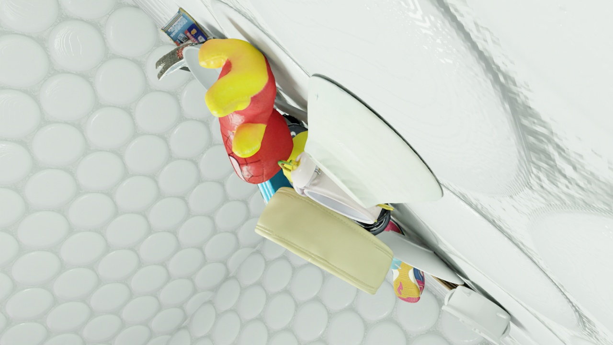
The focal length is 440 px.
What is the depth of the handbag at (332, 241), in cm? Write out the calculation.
Edges: (265, 205), (388, 271)
True size parallel to the image plane: about 22.7 cm
Size in pixels = sqrt((388 - 265)^2 + (271 - 205)^2) = 140 px
Distance = focal length * true size / size in pixels = 440 * 22.7 / 140 = 71.3 cm
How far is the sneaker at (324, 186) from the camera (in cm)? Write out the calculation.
Edges: (289, 128), (400, 230)
True size parallel to the image plane: about 24.7 cm
Size in pixels = sqrt((400 - 289)^2 + (230 - 128)^2) = 151 px
Distance = focal length * true size / size in pixels = 440 * 24.7 / 151 = 72.0 cm
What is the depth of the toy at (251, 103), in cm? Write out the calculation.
Edges: (224, 39), (266, 181)
True size parallel to the image plane: about 19.9 cm
Size in pixels = sqrt((266 - 224)^2 + (181 - 39)^2) = 148 px
Distance = focal length * true size / size in pixels = 440 * 19.9 / 148 = 59.2 cm
